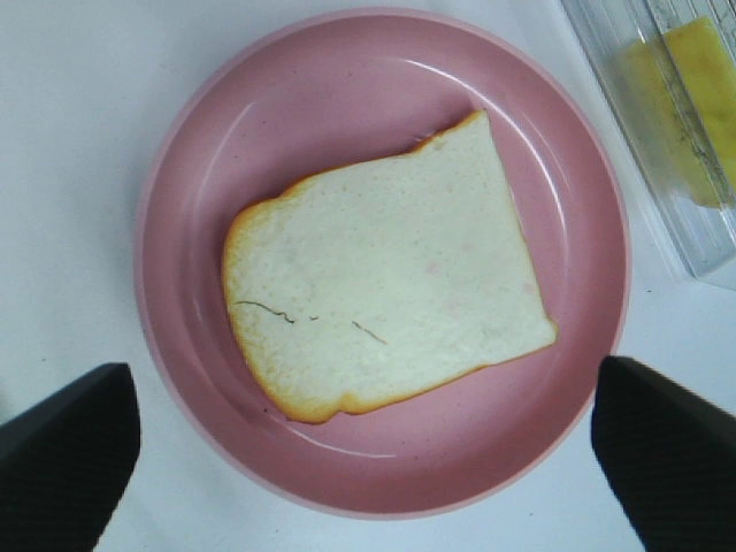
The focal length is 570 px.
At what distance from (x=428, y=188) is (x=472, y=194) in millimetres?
20

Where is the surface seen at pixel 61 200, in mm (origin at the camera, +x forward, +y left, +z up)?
(234, 124, 20)

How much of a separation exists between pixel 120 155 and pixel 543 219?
0.19 meters

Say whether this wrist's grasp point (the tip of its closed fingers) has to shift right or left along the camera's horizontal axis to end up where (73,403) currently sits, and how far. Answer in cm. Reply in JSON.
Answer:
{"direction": "left", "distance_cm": 5.0}

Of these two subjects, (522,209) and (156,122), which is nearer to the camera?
(156,122)

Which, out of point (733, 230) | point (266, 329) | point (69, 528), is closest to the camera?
point (69, 528)

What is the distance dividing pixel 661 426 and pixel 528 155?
0.18 metres

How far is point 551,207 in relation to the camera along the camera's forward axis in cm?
26.8

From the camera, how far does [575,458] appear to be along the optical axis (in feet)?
0.95

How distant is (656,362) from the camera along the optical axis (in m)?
0.30

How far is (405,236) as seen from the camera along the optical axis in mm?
237

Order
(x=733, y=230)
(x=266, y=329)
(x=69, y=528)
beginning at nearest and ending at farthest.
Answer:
(x=69, y=528) < (x=266, y=329) < (x=733, y=230)

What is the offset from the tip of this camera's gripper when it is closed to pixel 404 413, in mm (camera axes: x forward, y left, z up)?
(139, -18, -42)

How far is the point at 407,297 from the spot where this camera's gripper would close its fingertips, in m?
0.12

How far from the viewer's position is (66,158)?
233mm

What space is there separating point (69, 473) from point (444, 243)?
0.17 meters

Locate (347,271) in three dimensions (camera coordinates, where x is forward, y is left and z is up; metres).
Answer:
(0.231, 0.007, -0.009)

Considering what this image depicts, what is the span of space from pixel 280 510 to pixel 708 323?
0.779 feet

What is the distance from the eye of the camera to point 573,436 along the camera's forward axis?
0.29m

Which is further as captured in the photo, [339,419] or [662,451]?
[339,419]

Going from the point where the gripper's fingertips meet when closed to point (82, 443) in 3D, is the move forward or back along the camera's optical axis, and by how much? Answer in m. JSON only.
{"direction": "back", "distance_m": 0.023}

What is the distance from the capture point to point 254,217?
8.87 inches

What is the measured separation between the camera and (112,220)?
238mm

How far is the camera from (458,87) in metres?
0.26

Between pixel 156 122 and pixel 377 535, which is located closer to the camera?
pixel 156 122

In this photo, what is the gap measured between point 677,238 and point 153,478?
27.5cm

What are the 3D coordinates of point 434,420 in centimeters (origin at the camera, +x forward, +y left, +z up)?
(26.2, -3.1, -7.8)
